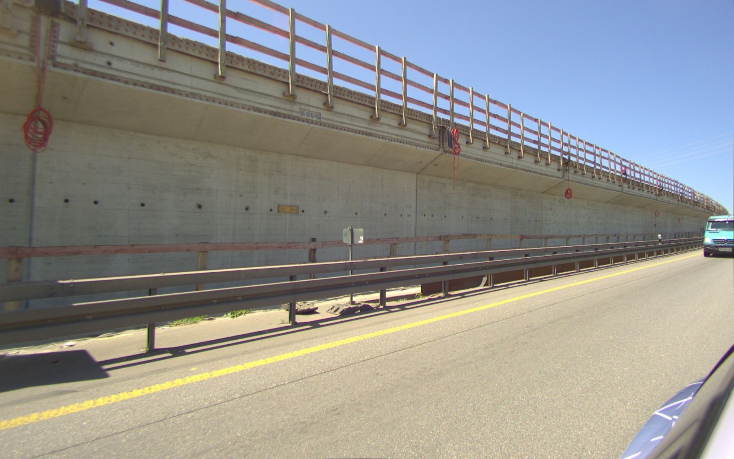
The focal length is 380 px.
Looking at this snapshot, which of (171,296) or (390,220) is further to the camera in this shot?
(390,220)

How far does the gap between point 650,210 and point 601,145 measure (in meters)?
16.4

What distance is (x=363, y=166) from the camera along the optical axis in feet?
38.1

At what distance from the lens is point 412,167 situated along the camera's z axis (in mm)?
12788

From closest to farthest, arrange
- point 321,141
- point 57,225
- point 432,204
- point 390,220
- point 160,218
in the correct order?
point 57,225, point 160,218, point 321,141, point 390,220, point 432,204

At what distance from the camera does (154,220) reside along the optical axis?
788 cm

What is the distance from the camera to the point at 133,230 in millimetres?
7612

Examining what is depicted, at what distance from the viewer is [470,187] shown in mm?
15379

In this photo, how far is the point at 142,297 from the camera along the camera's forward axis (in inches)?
302

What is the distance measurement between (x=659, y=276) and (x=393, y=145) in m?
8.97

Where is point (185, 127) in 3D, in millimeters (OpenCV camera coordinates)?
(-3721, -1985, 8001)

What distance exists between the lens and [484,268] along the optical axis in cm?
902

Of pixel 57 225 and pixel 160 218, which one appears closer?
pixel 57 225

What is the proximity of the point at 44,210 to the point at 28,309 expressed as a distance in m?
1.65

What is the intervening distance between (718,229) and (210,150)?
26.3 meters

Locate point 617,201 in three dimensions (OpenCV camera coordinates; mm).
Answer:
(18595, -1629, 27651)

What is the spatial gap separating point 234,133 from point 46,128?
11.2 feet

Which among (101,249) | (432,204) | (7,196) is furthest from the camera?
(432,204)

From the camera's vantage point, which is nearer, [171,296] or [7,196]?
[7,196]

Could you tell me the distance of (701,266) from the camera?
14.8m

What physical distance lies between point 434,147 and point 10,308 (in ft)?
34.9

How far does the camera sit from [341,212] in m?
11.0

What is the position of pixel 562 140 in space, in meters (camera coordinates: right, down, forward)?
(9.79, -3.97, 18.56)
